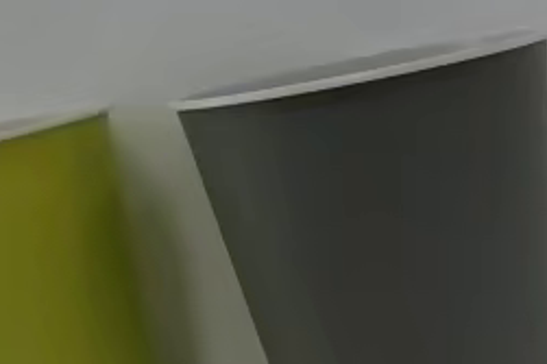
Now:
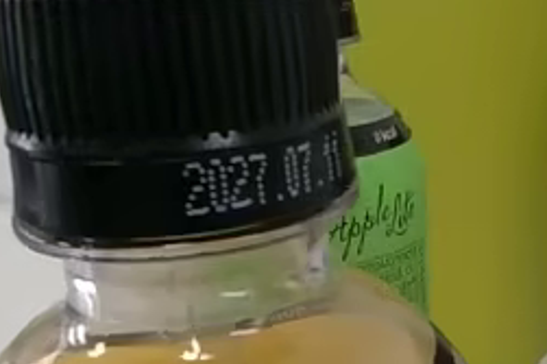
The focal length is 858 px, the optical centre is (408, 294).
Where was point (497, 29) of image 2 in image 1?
[19, 243]
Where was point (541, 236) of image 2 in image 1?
out of view
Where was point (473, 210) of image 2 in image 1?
out of view
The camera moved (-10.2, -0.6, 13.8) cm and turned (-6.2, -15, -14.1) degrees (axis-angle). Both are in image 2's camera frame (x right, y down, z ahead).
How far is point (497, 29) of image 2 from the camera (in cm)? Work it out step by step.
Match in image 1: (19, 243)
Lens distortion: small
Without the rotation = (19, 243) rotated by (6.2, 15, 14.1) degrees = (293, 95)
Parallax in x = 293 - 497 = -204 px
Pixels from centre = 293 - 408 = -115 px
Depth = (focal length * move right - pixels from centre * move ahead) / parallax = (858 * (-10.2) - (-115) * 13.8) / (-204) = (-8751.6 - (-1587)) / (-204) = -7164.6 / (-204) = 35.1 cm
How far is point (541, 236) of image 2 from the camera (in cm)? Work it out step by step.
Match in image 1: out of view, so can't triangulate
Depth ~ 41.4 cm
